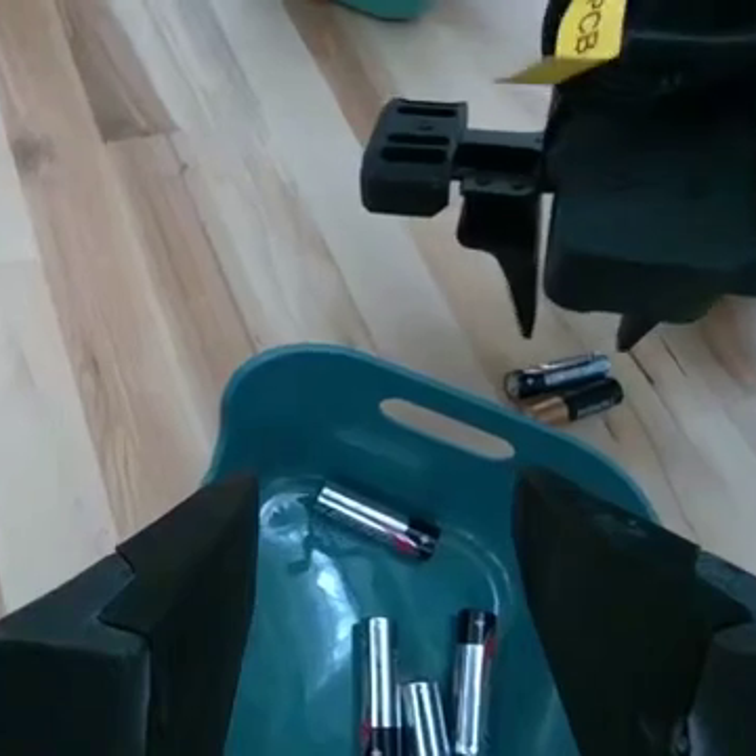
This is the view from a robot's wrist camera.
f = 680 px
Q: Assuming x increases rightward, does the black-and-copper battery at (553, 376) have a smaller x-coordinate than the image's centre pixel?
Options: yes | no
A: no
Q: Which way does the black-and-copper battery at (553, 376) slide in the picture if it's pulled toward the silvery battery at (423, 717), left or right?
Options: right | left
A: left
